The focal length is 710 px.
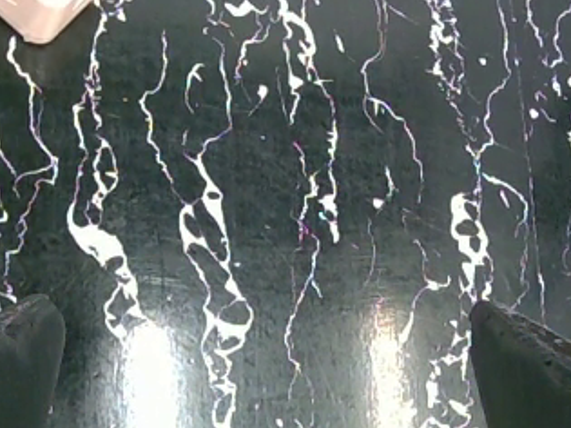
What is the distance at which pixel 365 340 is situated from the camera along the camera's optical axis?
0.388 meters

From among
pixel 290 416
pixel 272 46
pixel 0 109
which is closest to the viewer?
pixel 0 109

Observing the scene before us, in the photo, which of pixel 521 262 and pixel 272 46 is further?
pixel 521 262

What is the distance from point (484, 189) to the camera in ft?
1.432

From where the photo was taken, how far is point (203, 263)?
1.181ft

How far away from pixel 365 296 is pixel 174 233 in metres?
0.112

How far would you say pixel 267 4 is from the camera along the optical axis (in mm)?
398

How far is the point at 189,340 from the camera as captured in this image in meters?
0.351

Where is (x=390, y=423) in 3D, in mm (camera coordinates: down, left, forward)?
(115, -57, 386)

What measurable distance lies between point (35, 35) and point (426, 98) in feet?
0.744

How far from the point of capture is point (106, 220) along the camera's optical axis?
34.5 centimetres

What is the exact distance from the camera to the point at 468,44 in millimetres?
450

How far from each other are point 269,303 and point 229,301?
0.072 ft

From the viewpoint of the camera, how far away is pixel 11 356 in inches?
4.57

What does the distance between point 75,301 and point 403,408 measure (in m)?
0.186

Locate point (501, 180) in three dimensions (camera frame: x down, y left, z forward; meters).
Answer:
(-0.021, -0.135, 0.443)

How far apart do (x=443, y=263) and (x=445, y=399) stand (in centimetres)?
7.8

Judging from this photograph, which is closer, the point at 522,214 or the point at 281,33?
the point at 281,33

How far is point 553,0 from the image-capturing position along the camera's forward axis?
0.485m

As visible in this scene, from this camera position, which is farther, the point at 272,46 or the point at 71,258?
the point at 272,46

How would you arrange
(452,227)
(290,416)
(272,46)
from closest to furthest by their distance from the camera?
(290,416) → (272,46) → (452,227)

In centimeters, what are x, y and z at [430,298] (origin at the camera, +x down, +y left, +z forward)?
(4.9, -8.4, 40.9)

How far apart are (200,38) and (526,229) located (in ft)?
0.760
